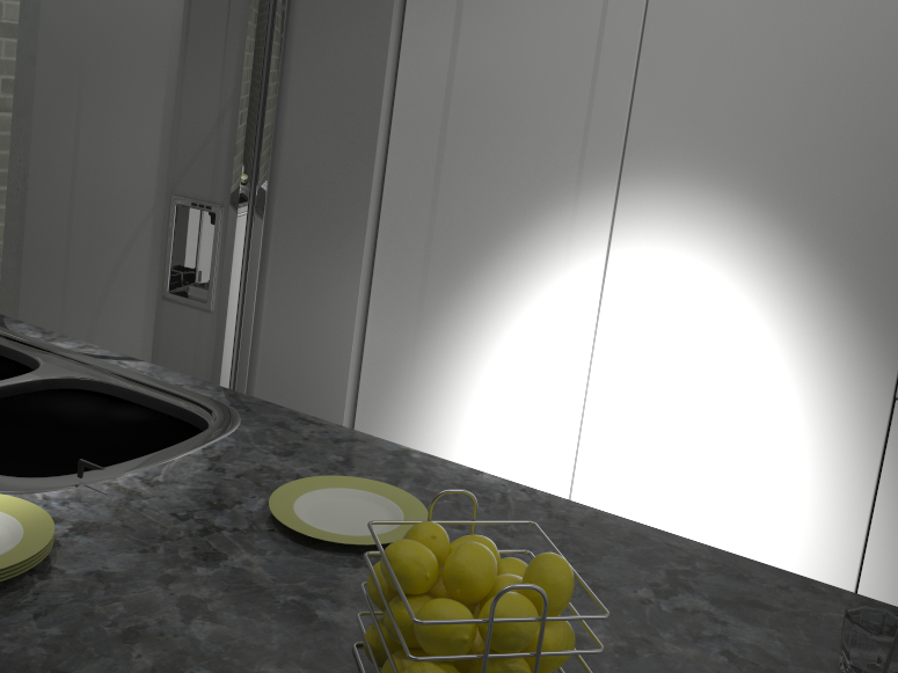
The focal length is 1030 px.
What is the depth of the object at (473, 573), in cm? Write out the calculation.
Endpoints: (468, 541), (468, 605)
True size ≈ 6.3 cm
Apparent size = 605 - 541 = 64 px
Distance = focal length * true size / apparent size = 1030 * 6.3 / 64 = 101.4 cm
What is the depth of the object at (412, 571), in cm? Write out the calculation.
Endpoints: (412, 540), (412, 595)
True size ≈ 5.4 cm
Apparent size = 595 - 540 = 55 px
Distance = focal length * true size / apparent size = 1030 * 5.4 / 55 = 101.1 cm
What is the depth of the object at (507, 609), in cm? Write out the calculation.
Endpoints: (478, 615), (537, 615)
True size ≈ 5.5 cm
Apparent size = 537 - 478 = 59 px
Distance = focal length * true size / apparent size = 1030 * 5.5 / 59 = 96.0 cm
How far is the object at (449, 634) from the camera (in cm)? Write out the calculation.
Endpoints: (414, 628), (475, 628)
True size ≈ 5.7 cm
Apparent size = 475 - 414 = 61 px
Distance = focal length * true size / apparent size = 1030 * 5.7 / 61 = 96.2 cm
